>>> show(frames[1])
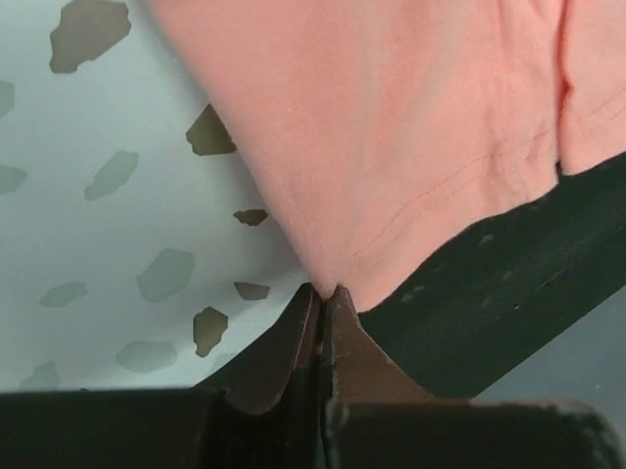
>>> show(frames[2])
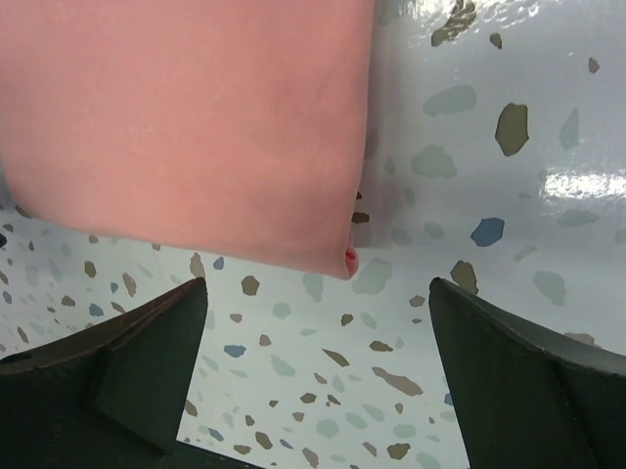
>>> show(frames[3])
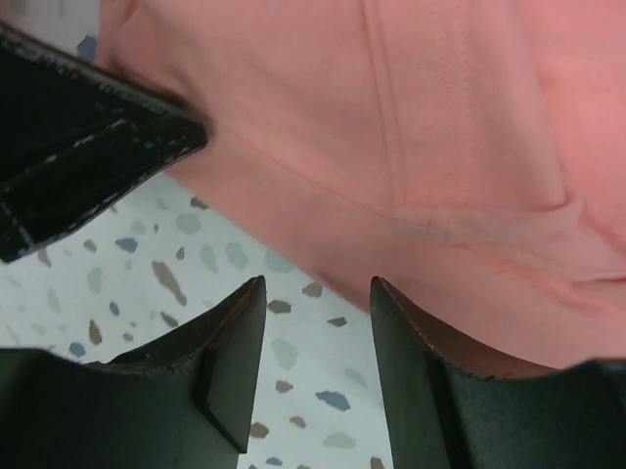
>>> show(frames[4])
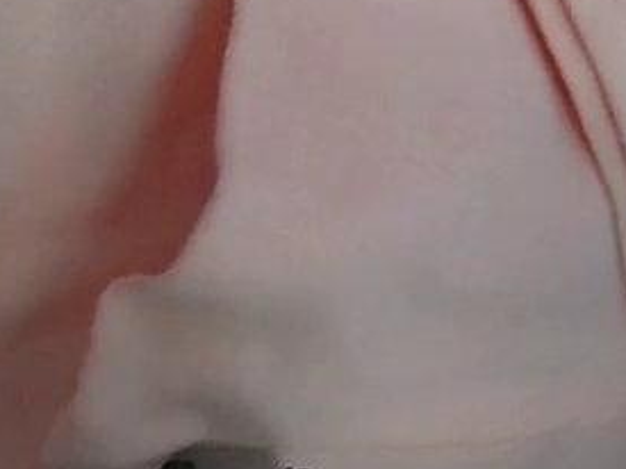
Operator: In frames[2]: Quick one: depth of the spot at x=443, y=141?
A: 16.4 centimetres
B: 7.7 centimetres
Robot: A
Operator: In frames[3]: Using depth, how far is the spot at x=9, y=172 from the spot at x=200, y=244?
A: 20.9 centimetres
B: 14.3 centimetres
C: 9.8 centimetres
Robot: C
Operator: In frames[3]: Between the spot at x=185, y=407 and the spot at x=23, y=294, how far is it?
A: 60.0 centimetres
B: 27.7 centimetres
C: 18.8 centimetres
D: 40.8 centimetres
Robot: B
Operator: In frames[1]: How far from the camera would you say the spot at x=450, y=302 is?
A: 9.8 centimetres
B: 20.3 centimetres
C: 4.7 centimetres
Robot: B
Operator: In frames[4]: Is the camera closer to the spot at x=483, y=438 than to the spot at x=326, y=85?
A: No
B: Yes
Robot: A
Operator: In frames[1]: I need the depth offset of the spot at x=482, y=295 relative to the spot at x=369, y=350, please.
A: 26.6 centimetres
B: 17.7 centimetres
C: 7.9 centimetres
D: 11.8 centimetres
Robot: D
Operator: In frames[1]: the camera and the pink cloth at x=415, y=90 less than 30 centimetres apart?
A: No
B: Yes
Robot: B
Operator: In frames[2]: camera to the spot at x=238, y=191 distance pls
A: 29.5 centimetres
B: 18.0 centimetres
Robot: B
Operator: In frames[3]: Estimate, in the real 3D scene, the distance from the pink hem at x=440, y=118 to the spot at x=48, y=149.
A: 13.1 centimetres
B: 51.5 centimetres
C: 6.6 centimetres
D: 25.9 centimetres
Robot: A
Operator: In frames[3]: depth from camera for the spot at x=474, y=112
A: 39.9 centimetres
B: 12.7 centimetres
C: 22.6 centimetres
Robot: B
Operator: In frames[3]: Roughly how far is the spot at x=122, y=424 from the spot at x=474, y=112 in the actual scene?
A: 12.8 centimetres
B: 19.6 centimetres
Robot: A
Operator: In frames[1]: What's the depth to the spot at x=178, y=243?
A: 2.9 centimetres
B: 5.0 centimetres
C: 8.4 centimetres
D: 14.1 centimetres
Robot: D
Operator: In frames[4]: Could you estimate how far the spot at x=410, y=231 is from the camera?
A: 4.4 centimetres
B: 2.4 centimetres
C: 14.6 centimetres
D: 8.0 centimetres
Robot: C
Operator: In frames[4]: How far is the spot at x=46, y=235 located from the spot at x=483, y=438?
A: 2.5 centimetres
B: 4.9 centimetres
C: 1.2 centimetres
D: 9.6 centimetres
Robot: D
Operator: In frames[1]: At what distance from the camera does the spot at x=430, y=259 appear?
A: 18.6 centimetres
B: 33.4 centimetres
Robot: A
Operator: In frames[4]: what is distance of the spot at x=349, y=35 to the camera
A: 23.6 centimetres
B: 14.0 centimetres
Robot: B
